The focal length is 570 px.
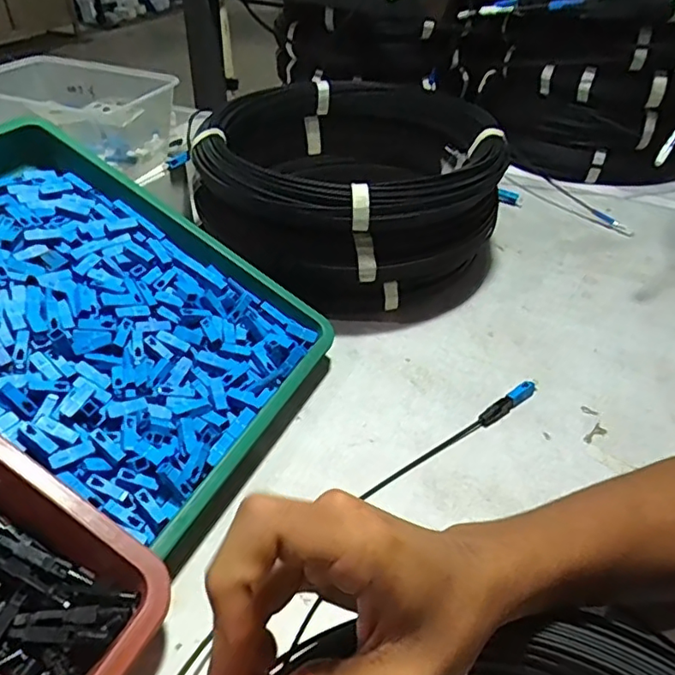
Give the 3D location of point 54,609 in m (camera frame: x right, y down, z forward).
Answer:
(-0.143, 0.138, 0.289)

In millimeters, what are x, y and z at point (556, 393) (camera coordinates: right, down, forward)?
(172, 44, 449)

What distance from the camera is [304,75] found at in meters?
0.819

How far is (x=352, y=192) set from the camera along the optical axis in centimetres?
43.8

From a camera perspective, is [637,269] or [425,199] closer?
[425,199]

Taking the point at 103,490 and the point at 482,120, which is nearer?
the point at 103,490

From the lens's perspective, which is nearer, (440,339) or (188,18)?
(440,339)

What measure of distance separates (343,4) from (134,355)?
545mm

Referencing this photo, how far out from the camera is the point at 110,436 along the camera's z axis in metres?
0.358

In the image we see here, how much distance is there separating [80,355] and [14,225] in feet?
0.425

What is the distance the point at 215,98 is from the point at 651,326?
70.5 centimetres

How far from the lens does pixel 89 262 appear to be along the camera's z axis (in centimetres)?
43.3

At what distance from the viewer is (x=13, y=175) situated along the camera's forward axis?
461 mm

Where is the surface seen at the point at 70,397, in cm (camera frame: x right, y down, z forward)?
(-17.0, 3.8, 36.3)

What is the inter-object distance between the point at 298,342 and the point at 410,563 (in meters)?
0.263

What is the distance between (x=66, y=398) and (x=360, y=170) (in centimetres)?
44.5

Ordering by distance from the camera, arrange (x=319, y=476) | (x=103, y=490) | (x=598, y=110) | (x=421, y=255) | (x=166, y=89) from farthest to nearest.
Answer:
(x=598, y=110) → (x=166, y=89) → (x=421, y=255) → (x=319, y=476) → (x=103, y=490)

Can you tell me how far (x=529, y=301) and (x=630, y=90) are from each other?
313mm

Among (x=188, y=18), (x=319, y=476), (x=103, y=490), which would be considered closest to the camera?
(x=103, y=490)

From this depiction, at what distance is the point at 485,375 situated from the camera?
1.517 feet

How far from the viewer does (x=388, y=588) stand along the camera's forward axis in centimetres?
19.7

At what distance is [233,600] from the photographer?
17.8 centimetres

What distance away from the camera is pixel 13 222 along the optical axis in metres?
0.434
